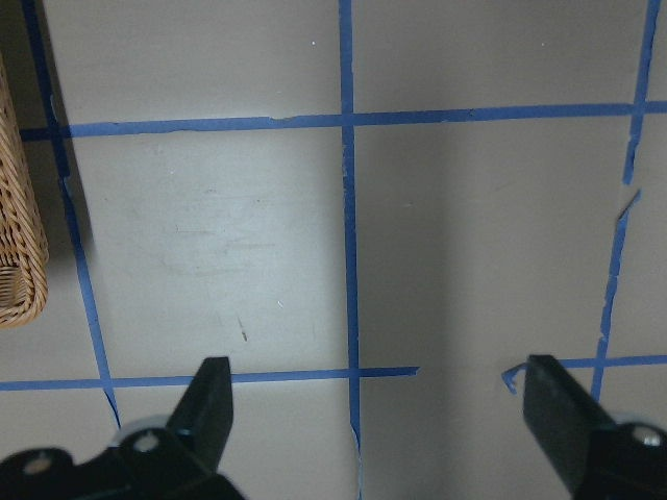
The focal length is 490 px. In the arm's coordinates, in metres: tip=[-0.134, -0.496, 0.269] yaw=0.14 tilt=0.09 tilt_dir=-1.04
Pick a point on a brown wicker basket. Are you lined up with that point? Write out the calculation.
Brown wicker basket: pixel (24, 254)
Going straight down, the gripper lands at: (351, 203)
Gap right in the image ~ -0.247 m
Gap up in the image ~ -0.022 m
Image right, in the arm's axes = (cos(yaw), sin(yaw)) = (cos(0.14), sin(0.14)) = (0.990, 0.140)
Image up, in the arm's axes = (-sin(yaw), cos(yaw)) = (-0.140, 0.990)
Move = gap right * image right + gap up * image up = -0.247 * (0.990, 0.140) + (-0.022) * (-0.140, 0.990) = (-0.241, -0.056) m
New position = tip + move = (-0.134, -0.496) + (-0.241, -0.056) = (-0.375, -0.552) m
Length of the move = sqrt((-0.241)**2 + (-0.056)**2) = 0.247 m
Lined up (within 0.02 m)? 0.247 >= 0.02, so no
